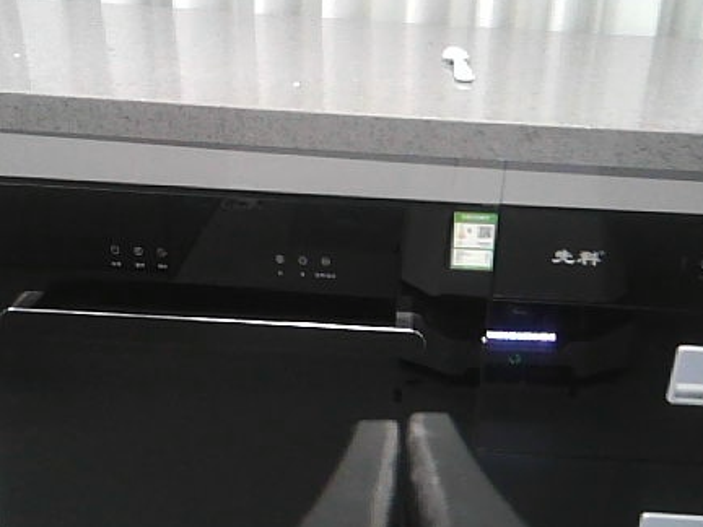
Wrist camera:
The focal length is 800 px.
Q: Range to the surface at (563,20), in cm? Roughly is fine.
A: 135 cm
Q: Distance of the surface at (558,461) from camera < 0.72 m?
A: no
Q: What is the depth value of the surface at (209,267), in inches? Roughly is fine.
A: 35 in
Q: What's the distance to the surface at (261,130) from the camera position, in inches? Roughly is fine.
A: 32 in
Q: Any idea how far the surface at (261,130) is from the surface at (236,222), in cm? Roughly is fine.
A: 11 cm
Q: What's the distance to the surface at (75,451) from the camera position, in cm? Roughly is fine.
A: 99 cm
